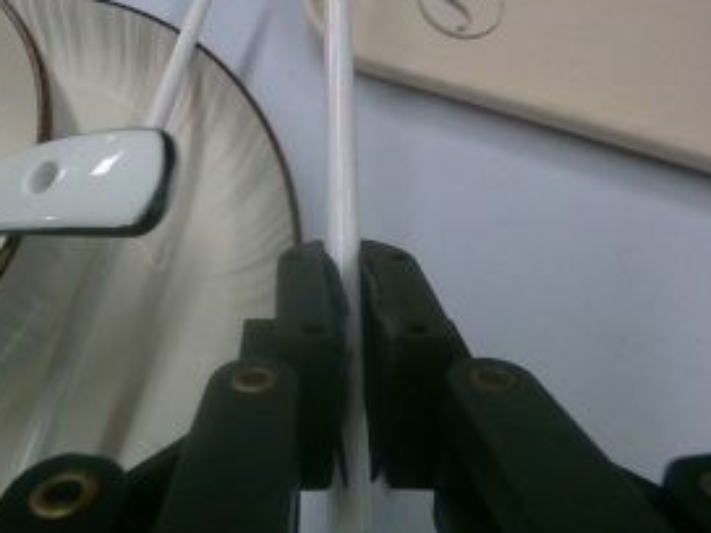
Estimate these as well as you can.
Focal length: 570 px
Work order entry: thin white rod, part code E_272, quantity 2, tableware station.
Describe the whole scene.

A black two-jawed gripper holds a thin white rod upright in the middle of the view, above a pale bluish-white surface. On the left is a cream, ribbed dish with a dark rim, with a glossy white handle-like piece and another thin white rod over it. A beige board with rounded edges and a dark circular mark sits at the top right.

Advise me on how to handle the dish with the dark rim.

Lift it gently and keep it level, since it looks like breakable ceramic and has other items resting on or over it.

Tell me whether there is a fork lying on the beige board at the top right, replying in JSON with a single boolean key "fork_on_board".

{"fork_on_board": false}

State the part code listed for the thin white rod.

E_272

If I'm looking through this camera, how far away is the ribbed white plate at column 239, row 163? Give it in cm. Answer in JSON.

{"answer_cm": 15.3}

